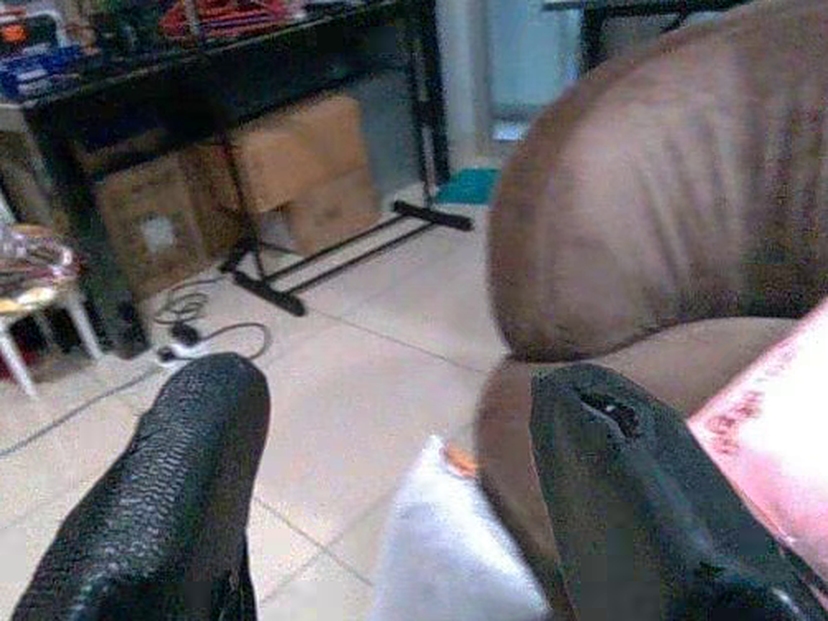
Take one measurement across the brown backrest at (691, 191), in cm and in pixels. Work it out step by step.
True size ≈ 35.6 cm
Edges: (662, 39), (716, 316)
Size in pixels = √((716 − 662)² + (316 − 39)²) = 282 px
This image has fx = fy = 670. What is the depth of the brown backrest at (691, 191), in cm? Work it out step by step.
Distance from the camera = focal length × true size ÷ size in pixels = 670 × 35.6 ÷ 282 = 84.6 cm
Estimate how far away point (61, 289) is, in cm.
162.8
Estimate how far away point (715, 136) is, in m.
0.790
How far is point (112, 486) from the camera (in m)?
0.067
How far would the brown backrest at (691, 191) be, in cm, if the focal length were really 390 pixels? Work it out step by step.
Distance from the camera = focal length × true size ÷ size in pixels = 390 × 35.6 ÷ 282 = 49.2 cm
